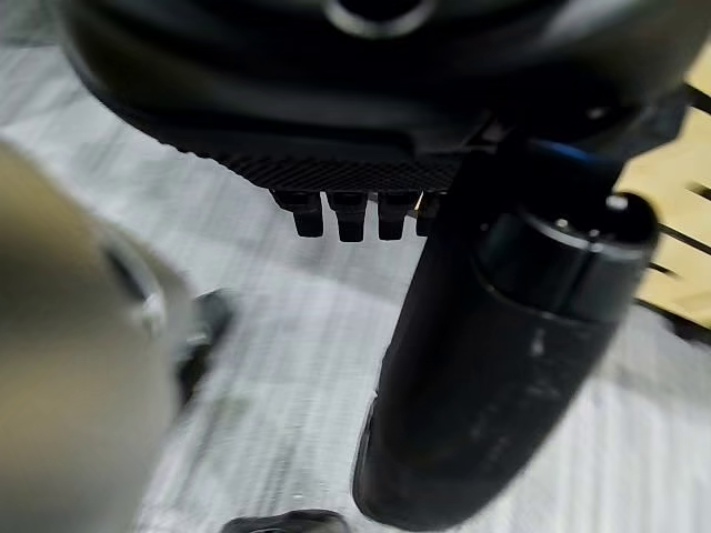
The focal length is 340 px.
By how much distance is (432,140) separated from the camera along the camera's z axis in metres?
0.052

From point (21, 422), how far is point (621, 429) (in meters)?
0.896

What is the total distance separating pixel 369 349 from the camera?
2.070ft

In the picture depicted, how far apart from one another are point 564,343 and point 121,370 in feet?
0.434

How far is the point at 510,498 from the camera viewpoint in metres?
0.603

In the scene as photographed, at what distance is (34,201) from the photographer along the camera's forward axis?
99 millimetres

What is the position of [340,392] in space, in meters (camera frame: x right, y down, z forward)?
(-0.058, 0.196, 0.594)

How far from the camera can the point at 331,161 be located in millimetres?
67

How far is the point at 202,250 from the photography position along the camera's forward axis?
0.622m

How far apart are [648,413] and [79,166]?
1.246 meters

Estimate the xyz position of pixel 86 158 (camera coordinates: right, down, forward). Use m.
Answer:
(-0.545, -0.235, 0.633)

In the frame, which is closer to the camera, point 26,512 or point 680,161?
point 26,512

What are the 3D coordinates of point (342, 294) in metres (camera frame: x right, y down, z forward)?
(-0.059, 0.026, 0.653)

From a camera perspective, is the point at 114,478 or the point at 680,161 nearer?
the point at 114,478

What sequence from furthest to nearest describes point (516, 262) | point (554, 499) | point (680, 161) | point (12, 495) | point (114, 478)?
point (554, 499)
point (680, 161)
point (114, 478)
point (12, 495)
point (516, 262)

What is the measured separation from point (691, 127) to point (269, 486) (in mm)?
744

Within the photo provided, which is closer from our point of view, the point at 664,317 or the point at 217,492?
the point at 217,492

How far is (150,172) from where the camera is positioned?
25.60 inches

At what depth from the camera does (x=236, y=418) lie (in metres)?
0.546

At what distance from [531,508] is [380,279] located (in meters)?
0.494

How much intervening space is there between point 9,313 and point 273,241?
58.9cm

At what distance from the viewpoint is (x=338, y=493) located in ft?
1.789

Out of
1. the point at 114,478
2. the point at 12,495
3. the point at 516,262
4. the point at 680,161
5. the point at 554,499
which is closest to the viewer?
the point at 516,262
